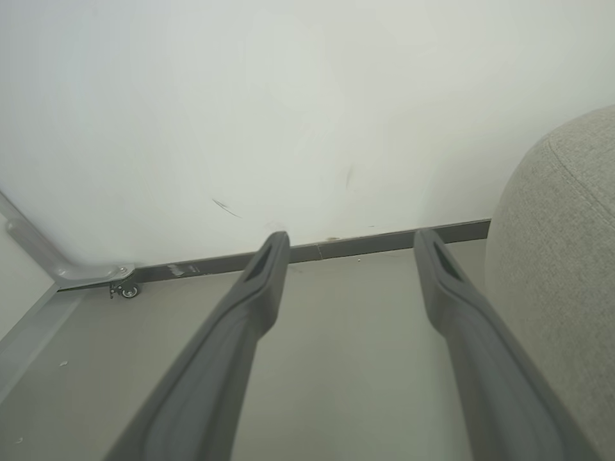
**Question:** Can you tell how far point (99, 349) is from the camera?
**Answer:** 73.1 cm

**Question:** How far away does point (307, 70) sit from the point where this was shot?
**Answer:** 51.3 cm

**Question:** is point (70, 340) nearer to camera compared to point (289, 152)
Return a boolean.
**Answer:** false

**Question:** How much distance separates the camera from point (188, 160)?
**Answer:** 64.8 cm

